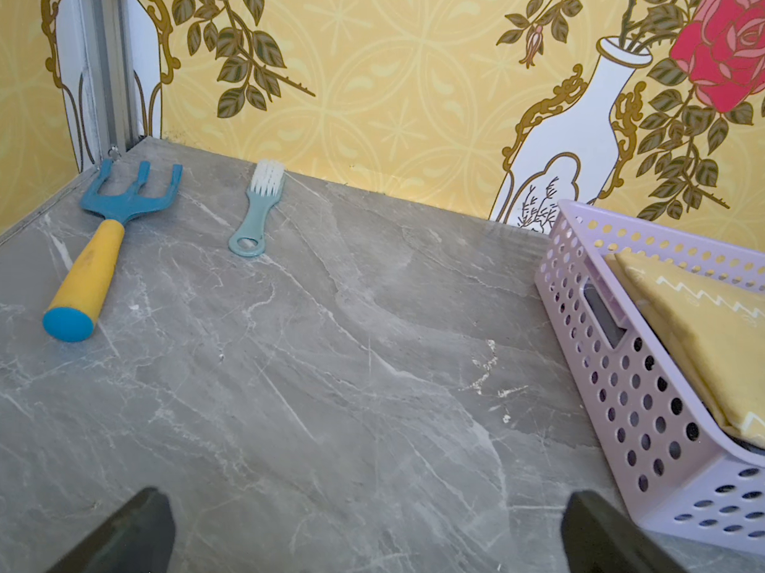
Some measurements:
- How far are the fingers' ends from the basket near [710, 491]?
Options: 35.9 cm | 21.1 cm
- 21.1 cm
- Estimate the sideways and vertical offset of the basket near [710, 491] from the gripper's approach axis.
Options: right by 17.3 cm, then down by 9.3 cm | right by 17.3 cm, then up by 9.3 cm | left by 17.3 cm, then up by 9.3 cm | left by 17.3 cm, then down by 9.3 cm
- right by 17.3 cm, then down by 9.3 cm
